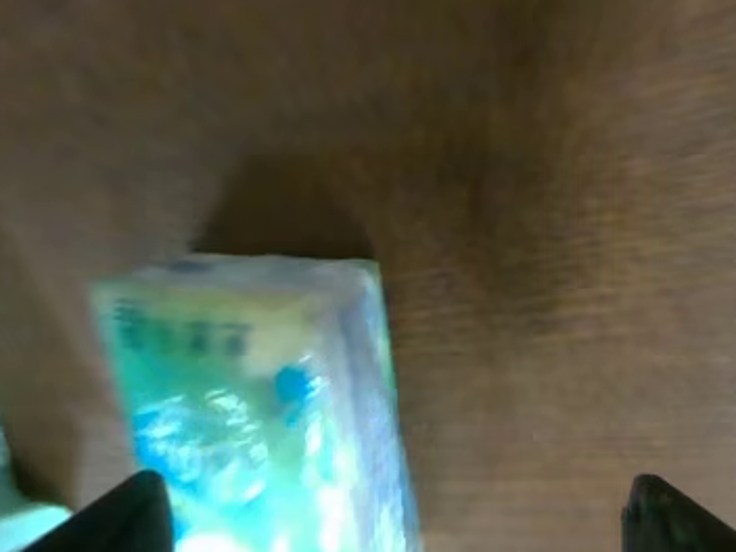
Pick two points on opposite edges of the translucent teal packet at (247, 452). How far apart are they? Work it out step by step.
Real size ~ 4.6 cm
Opposite edges: (153, 468), (396, 429)
Size in pixels = sqrt((396 - 153)**2 + (468 - 429)**2) = 246 px
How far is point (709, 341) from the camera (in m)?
0.115
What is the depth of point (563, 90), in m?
0.110
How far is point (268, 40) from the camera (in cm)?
12.8
